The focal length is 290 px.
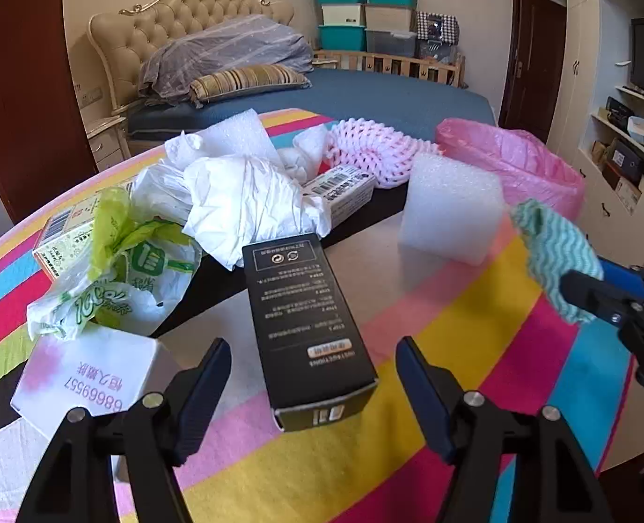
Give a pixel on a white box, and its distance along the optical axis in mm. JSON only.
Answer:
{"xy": [86, 376], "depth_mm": 87}

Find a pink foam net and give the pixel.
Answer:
(371,152)

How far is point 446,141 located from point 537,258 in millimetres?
235

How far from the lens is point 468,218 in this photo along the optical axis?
0.547 ft

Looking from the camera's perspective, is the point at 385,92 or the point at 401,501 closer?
the point at 401,501

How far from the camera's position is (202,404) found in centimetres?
8.0

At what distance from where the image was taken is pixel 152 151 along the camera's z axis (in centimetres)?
36.0

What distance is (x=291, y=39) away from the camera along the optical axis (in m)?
1.626

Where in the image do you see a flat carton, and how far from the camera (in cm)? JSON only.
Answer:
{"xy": [67, 224], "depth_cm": 14.5}

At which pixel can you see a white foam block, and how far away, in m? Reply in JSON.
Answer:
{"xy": [451, 206], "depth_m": 0.165}

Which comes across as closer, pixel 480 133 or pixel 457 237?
pixel 457 237

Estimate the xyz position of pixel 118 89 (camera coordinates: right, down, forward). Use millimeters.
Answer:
(-1265, -1100, 1231)

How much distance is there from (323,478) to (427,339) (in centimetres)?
9.0

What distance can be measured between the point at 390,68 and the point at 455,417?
344.5 centimetres

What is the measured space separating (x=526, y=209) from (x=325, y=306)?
12.2 cm

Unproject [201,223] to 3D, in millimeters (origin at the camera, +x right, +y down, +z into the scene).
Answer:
(-60, -19, 135)

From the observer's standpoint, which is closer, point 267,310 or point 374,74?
point 267,310

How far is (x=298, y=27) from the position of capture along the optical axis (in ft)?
8.013

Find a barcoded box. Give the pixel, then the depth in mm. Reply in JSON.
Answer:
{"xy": [341, 192], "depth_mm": 203}

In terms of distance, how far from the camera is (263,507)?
0.280 ft

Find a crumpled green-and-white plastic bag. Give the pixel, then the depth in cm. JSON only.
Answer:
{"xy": [119, 271], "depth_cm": 12.0}

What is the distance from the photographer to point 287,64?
65.56 inches

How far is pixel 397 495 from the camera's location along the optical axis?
89 mm
